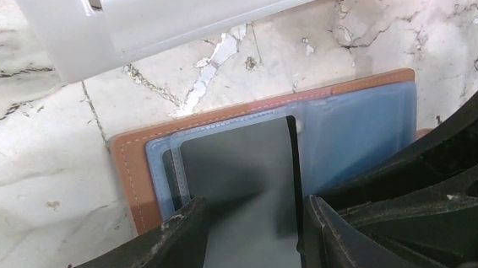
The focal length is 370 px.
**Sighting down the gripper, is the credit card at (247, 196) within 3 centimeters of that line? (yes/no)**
yes

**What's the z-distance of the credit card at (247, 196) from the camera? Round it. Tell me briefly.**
I'd say 17 centimeters.

